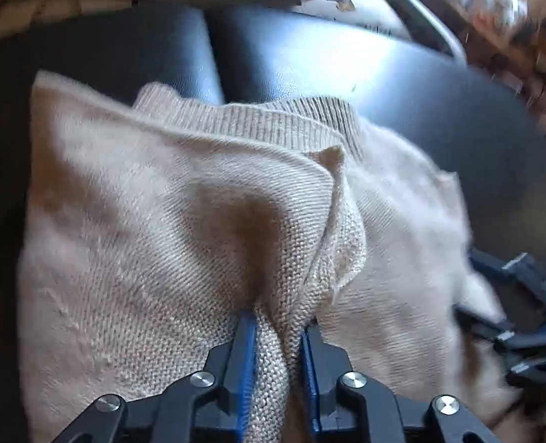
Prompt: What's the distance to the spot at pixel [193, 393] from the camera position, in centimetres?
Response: The camera is 7.0 cm from the spot at pixel [193, 393].

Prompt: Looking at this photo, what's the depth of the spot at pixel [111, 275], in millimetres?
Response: Estimated at 125 mm.

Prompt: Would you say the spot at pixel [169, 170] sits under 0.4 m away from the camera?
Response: yes

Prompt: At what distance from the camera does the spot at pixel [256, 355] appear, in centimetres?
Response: Somewhere near 9.9 cm.

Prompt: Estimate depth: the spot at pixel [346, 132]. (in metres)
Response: About 0.242 m from the camera.

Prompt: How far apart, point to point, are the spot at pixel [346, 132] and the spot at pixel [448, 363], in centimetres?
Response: ~19.5 cm

